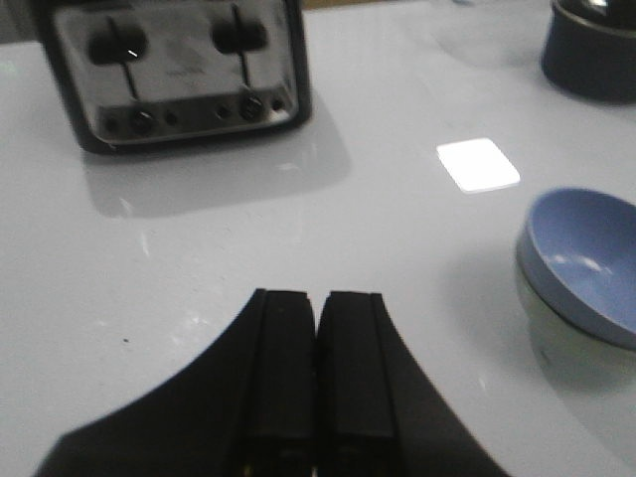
| depth to pixel 17,238 | 0.461 meters |
| pixel 552,209 distance from viewpoint | 0.378 meters |
| camera range to pixel 342,104 | 0.642 meters |
